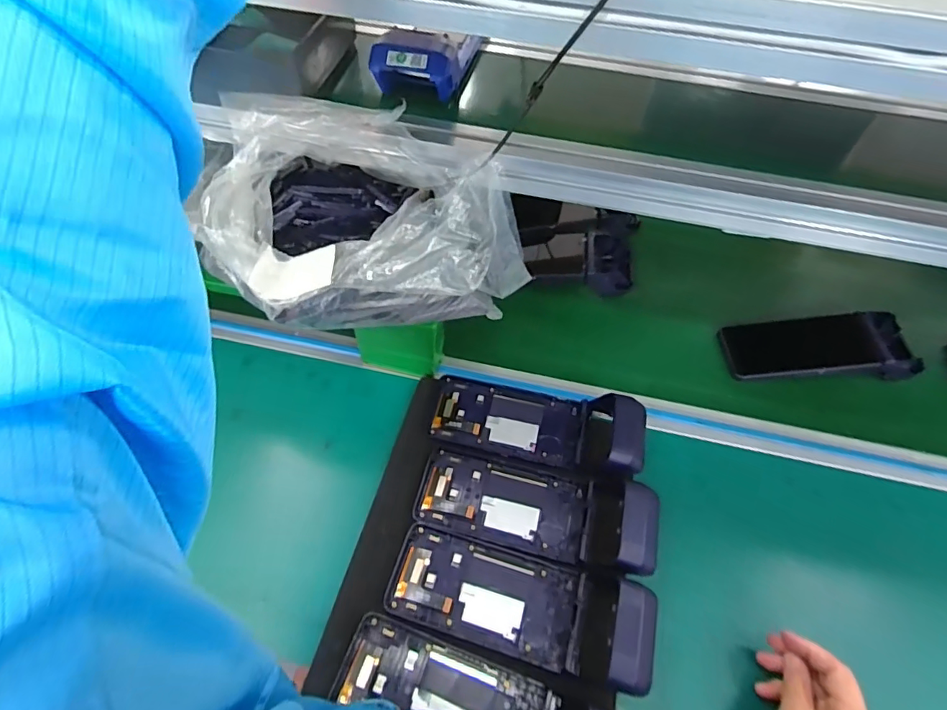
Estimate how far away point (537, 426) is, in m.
0.499
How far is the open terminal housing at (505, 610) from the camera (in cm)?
42.8
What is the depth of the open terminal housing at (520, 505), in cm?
48.3
